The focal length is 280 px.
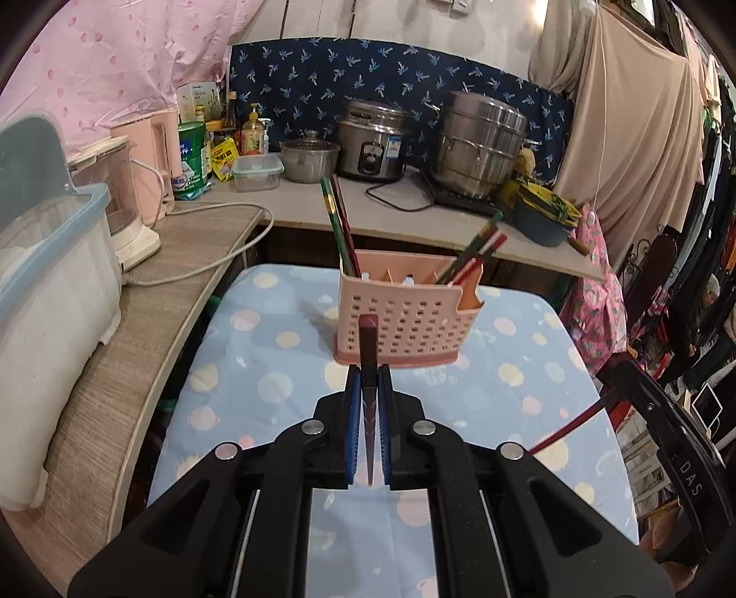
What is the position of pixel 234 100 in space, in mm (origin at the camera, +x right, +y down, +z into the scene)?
(-476, -701, 738)

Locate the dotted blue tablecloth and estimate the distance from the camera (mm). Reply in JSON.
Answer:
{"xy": [258, 368], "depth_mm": 351}

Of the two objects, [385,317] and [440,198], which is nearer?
[385,317]

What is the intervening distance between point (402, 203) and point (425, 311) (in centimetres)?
53.3

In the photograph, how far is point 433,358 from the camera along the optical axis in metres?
0.394

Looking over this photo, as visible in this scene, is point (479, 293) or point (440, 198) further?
point (440, 198)

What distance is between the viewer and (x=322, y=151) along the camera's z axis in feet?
2.410

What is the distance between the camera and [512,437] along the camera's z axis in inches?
12.39

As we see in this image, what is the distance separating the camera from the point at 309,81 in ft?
2.738

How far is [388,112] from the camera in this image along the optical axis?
28.08 inches

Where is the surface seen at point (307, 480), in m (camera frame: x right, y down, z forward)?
(-0.016, 0.048, 0.062)

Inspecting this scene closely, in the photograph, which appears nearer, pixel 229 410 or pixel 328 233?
pixel 229 410

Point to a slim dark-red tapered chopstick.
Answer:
(368, 341)

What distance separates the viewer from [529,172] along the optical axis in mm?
822

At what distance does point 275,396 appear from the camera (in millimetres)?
325

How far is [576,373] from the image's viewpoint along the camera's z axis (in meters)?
0.411

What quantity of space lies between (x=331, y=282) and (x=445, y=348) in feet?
0.778

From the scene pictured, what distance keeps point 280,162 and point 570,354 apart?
2.868 ft

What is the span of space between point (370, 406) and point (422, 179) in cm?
104.7
